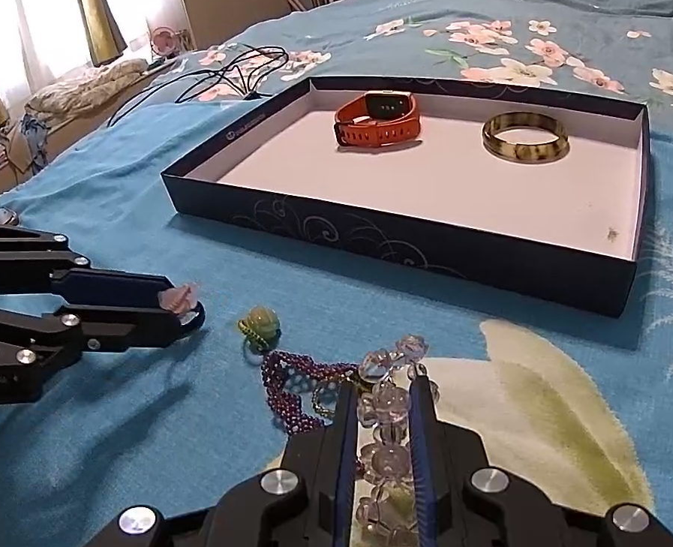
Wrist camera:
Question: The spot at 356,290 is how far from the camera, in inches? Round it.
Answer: 9

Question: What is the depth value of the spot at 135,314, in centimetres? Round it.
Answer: 18

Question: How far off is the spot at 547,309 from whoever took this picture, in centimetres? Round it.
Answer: 19

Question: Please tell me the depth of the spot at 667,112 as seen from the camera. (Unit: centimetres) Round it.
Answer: 46

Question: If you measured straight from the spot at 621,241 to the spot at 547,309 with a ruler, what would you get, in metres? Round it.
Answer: 0.07

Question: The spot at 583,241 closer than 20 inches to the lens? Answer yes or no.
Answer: Yes

